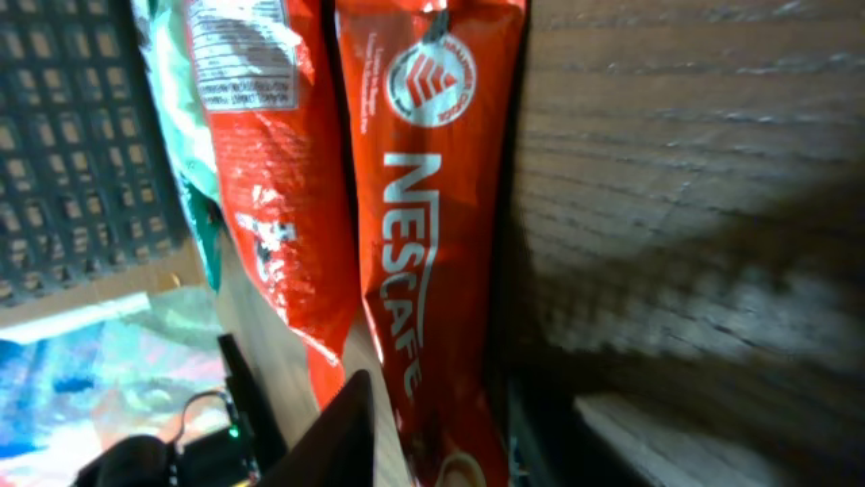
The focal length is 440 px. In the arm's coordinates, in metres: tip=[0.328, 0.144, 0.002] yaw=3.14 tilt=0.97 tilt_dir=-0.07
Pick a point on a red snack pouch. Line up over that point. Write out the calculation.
Red snack pouch: at (257, 41)
Spot straight below the gripper: (427, 402)
Error right in the image ≈ -0.072 m
Error up in the image ≈ 0.074 m
Image right, in the arm's axes = (cos(yaw), sin(yaw)) = (cos(3.14), sin(3.14)) = (-1.000, 0.002)
Image up, in the arm's axes = (-sin(yaw), cos(yaw)) = (-0.002, -1.000)
Move = error right · image right + error up · image up = -0.072 · (-1.000, 0.002) + 0.074 · (-0.002, -1.000) = (0.072, -0.074) m
New position = tip + move = (0.328, 0.144) + (0.072, -0.074) = (0.400, 0.070) m
Distance to move = √(0.072² + (-0.074)²) = 0.103 m
Lined up before moving (within 0.02 m)? 0.103 ≥ 0.02, so no
